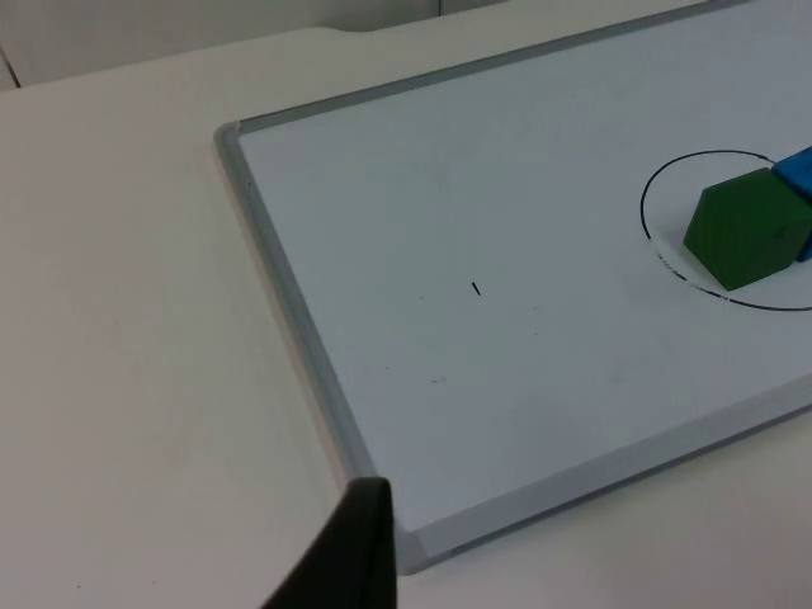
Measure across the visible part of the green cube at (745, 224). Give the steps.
Physical span ~ 7.4 cm
Edges: (709, 188), (787, 266)
Span in pixels = sqrt((787 - 709)**2 + (266 - 188)**2) = 110 px
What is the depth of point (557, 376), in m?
0.460
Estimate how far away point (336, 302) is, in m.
0.501
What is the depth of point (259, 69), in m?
0.676
